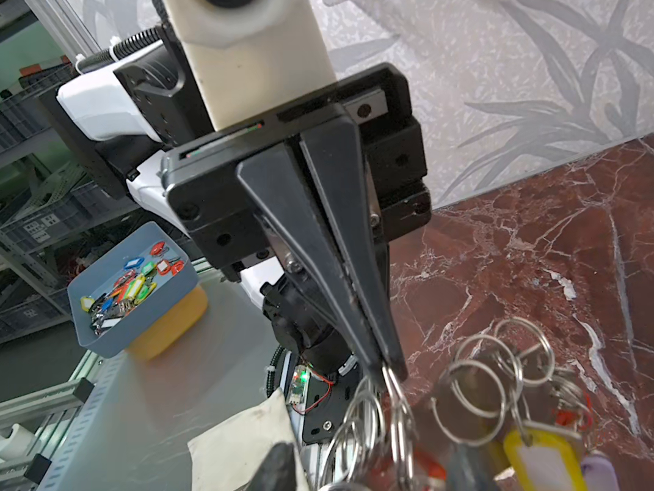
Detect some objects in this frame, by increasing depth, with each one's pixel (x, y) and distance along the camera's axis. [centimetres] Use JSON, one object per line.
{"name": "yellow plastic container", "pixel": [166, 331], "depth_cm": 67.6}
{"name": "blue plastic bin", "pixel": [99, 279], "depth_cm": 78.9}

